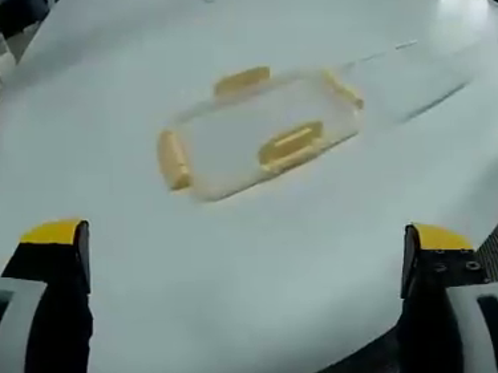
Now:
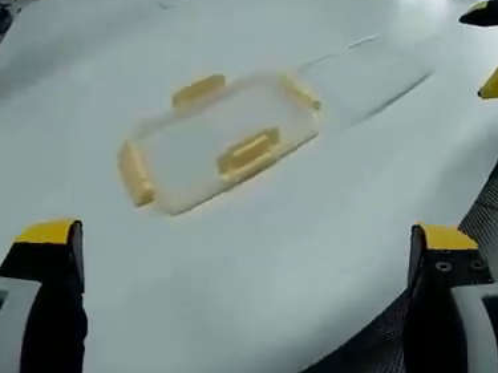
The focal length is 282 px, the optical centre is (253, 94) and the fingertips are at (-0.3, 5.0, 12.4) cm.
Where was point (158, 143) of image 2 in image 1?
[198, 130]
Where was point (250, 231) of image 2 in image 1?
[286, 223]
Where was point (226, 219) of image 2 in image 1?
[263, 209]
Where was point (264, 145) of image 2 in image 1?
[307, 138]
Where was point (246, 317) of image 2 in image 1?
[269, 311]
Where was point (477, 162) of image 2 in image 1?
out of view
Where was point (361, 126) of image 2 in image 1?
[403, 128]
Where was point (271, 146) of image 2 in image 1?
[314, 139]
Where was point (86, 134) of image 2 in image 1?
[124, 118]
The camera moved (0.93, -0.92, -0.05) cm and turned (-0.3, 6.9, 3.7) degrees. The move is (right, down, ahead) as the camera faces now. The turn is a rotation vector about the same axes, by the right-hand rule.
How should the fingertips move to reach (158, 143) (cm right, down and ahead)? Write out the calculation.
Match in image 1: (198, 130)
Lens distortion: small
Without the rotation = (198, 130) rotated by (0.3, -6.9, -3.7) degrees = (164, 134)
Shift in y = 134 − 143 = -9 px, too small to triangulate
Depth by eye ≈ 26.7 cm
Right of the camera ≈ -9.5 cm
Down from the camera ≈ 4.9 cm
From the fingertips = (right, down, depth) − fingertips = (-9.5, 4.9, 26.7) − (-0.3, 5.0, 12.4) = (-9.2, -0.1, 14.3) cm
Would closing now pinch that exact spot? no
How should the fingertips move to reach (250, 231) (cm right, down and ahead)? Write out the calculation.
Match in image 1: (286, 223)
Lens distortion: too large to triangulate
Depth by eye ≈ 19.7 cm
Right of the camera ≈ -0.2 cm
Down from the camera ≈ 10.5 cm
From the fingertips = (right, down, depth) − fingertips = (-0.2, 10.5, 19.7) − (-0.3, 5.0, 12.4) = (0.1, 5.5, 7.3) cm
Would closing now pinch that exact spot? no
